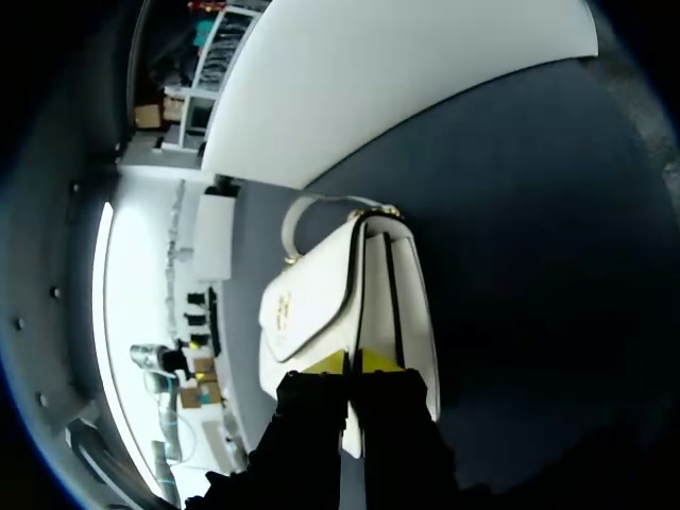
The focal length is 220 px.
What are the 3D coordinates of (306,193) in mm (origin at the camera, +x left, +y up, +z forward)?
(60, 93, 287)

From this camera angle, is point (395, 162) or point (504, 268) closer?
point (504, 268)

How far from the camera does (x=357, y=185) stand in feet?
0.697

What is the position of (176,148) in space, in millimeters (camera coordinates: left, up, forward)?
(2638, 1750, 2308)

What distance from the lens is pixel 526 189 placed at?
0.314 feet

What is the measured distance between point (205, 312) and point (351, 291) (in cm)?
237.3

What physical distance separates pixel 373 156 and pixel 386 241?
4.10 inches

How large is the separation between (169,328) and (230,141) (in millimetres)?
2385

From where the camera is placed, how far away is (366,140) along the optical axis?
20.0 cm

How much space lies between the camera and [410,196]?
0.163m

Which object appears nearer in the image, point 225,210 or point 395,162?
point 395,162

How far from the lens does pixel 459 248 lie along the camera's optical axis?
0.434 ft

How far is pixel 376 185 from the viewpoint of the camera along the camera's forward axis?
19.2 cm

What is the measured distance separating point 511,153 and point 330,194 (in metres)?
0.191

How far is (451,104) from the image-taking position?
0.130 m

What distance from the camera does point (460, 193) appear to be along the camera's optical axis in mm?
131

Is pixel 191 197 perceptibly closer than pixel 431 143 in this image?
No

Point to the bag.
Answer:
(320, 288)
